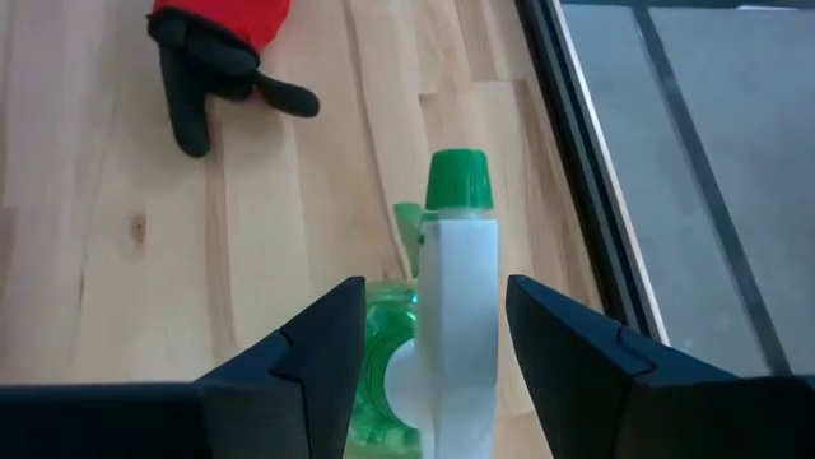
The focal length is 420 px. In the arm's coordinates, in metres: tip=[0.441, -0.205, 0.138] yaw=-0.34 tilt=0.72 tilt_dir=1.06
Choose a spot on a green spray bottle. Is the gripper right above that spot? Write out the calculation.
Green spray bottle: pixel (438, 318)
Where the gripper would land: (446, 296)
Error right in the picture ≈ -0.003 m
Error up in the picture ≈ -0.005 m
Picture right, in the arm's axes = (cos(yaw), sin(yaw)) = (cos(-0.34), sin(-0.34)) = (0.943, -0.333)
Picture up, in the arm's axes = (-sin(yaw), cos(yaw)) = (0.333, 0.943)
Move = error right × picture right + error up × picture up = -0.003 × (0.943, -0.333) + (-0.005) × (0.333, 0.943) = (-0.004, -0.004) m
New position = tip + move = (0.441, -0.205) + (-0.004, -0.004) = (0.437, -0.209) m
Distance to move = √((-0.004)² + (-0.004)²) = 0.006 m
Lined up (within 0.02 m)? 0.006 < 0.02, so yes
